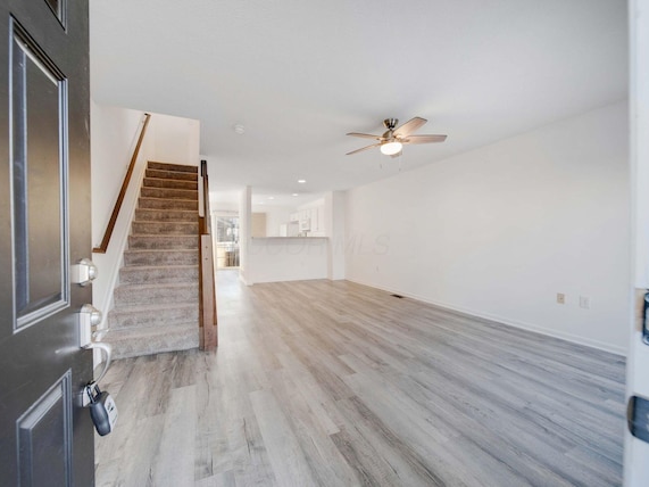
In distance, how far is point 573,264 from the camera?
2.82 m

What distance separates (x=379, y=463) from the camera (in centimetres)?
132

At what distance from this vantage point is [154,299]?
269cm

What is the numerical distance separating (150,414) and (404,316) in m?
3.04

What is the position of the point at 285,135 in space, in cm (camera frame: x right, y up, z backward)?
(-48, 131, -311)

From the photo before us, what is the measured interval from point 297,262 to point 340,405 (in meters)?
5.07

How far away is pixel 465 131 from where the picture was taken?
3.07m

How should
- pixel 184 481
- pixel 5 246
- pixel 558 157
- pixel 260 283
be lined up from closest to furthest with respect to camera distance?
pixel 5 246 → pixel 184 481 → pixel 558 157 → pixel 260 283

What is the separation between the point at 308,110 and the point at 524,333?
3.47 metres

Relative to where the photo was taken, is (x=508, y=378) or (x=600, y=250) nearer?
(x=508, y=378)

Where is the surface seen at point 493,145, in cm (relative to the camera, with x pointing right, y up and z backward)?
(224, 131, -347)

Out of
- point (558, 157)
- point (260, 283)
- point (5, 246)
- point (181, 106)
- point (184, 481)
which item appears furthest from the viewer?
point (260, 283)

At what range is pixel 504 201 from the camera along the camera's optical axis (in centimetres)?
338

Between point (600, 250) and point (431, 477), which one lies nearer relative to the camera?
point (431, 477)

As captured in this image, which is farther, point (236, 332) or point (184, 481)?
point (236, 332)

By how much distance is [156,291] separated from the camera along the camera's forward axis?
2.69 metres

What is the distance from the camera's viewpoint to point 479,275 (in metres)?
3.68

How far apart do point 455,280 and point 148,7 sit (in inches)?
173

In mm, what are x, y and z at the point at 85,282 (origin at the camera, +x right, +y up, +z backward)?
(-588, -96, -608)

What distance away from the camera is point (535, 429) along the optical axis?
1574 mm

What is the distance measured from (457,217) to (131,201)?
4.64 metres

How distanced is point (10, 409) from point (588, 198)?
13.1 feet

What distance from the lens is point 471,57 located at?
183 centimetres
